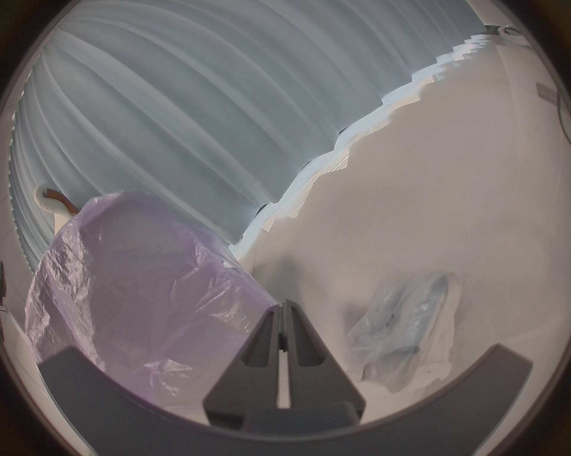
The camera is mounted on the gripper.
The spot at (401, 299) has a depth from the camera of 4.3 in.
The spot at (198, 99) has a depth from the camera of 12.4 in.
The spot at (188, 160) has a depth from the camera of 16.6 in.
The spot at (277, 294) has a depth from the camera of 10.9 in.
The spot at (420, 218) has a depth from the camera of 5.7 in.
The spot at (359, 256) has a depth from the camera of 7.3 in.
